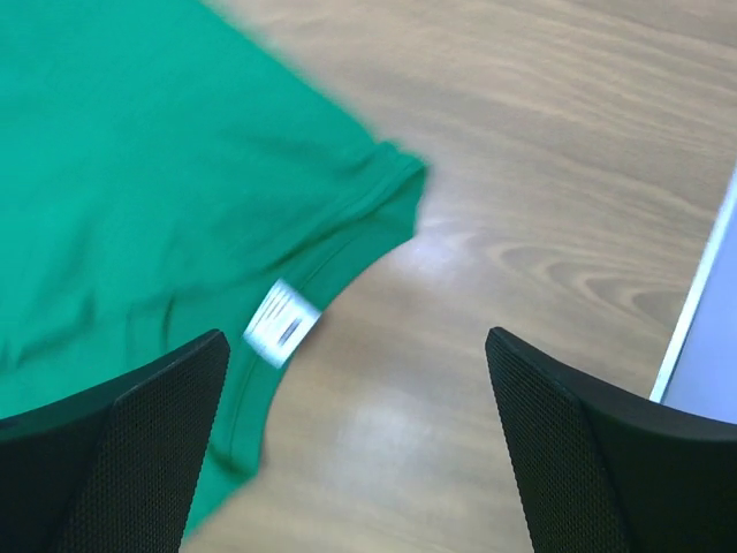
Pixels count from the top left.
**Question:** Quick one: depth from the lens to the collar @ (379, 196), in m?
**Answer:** That's 0.242 m.

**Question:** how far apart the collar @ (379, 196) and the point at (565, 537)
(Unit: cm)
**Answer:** It comes to 18.2 cm.

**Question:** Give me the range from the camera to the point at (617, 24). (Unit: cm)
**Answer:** It's about 24.2 cm away.

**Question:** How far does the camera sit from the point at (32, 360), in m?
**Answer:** Around 0.241 m.

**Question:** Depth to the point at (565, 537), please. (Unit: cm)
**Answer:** About 9.1 cm.

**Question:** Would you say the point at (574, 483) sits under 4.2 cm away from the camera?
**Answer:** No

